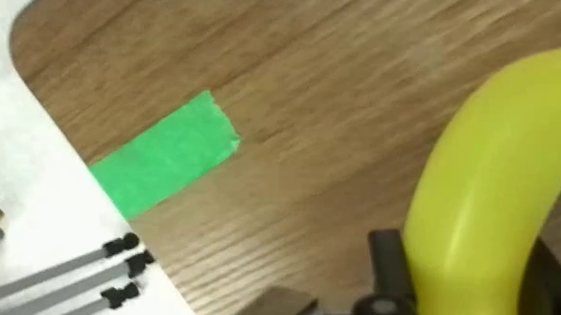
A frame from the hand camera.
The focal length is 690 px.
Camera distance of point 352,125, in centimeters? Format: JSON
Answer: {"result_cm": 22}
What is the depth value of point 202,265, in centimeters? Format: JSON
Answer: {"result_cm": 26}
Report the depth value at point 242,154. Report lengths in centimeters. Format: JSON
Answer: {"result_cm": 24}
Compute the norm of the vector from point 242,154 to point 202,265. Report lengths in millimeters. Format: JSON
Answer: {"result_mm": 49}
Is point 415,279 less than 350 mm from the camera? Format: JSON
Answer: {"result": true}
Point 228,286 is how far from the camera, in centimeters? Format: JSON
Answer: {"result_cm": 26}
